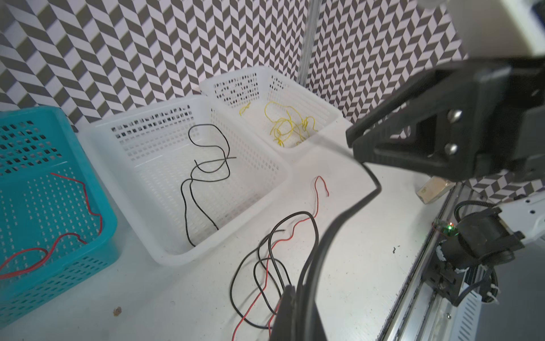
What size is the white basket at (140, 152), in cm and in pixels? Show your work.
Real size ≈ 26.8 cm
Edge pixels: (119, 207), (243, 126)
Size in the image = √((243 − 119)² + (207 − 126)²) = 148 px
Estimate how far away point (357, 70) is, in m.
0.70
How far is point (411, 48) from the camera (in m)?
0.56
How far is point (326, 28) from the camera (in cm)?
70.8
